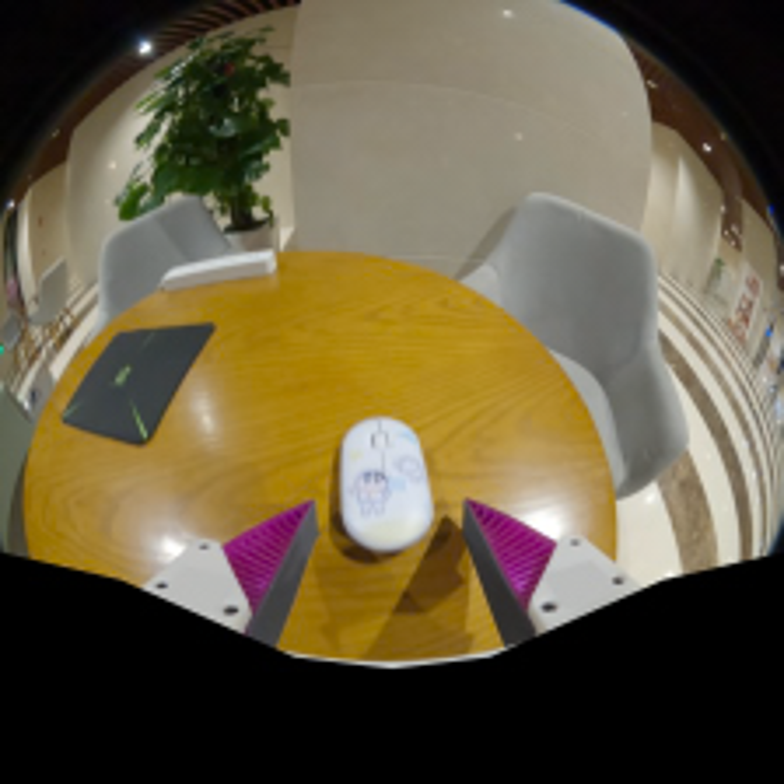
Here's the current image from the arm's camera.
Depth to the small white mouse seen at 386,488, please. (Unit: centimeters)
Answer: 19.0 cm.
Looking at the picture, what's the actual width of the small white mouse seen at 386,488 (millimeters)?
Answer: 58 mm.
